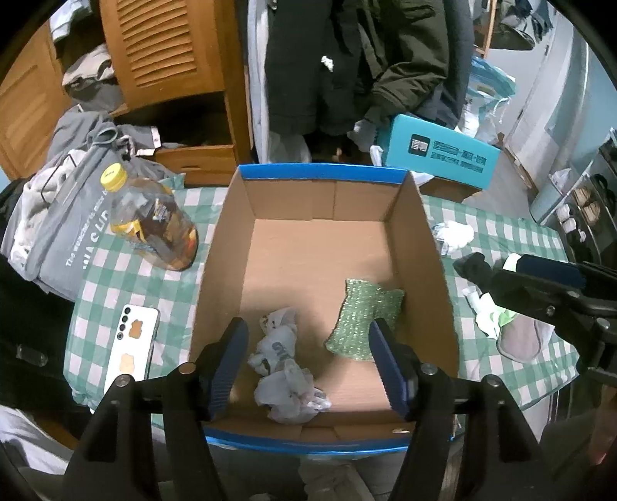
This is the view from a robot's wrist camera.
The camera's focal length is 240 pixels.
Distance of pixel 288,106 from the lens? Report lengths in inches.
Roughly 18.4in.

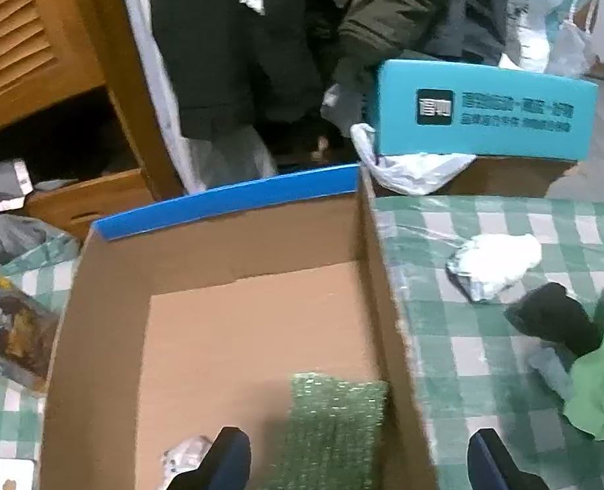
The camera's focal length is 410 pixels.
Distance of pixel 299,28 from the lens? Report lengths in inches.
Roughly 19.9in.

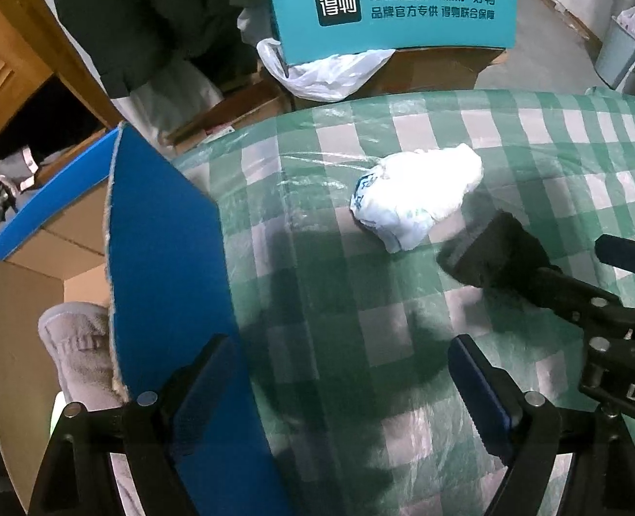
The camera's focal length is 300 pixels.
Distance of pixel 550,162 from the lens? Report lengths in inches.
Roughly 7.5in.

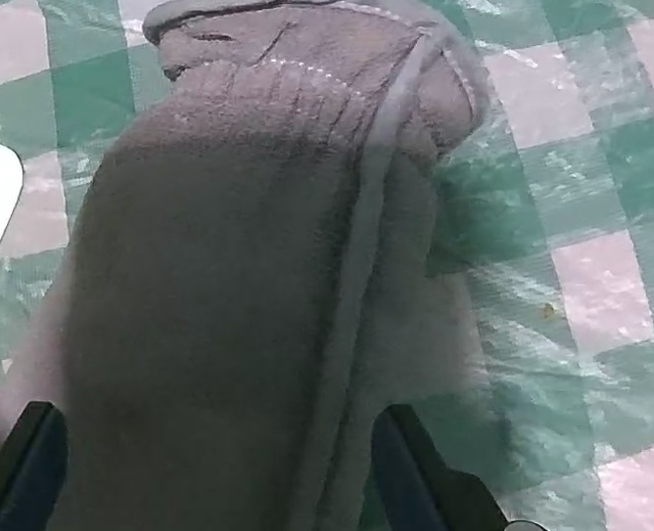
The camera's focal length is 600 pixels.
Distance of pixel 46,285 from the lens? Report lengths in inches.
Roughly 7.0in.

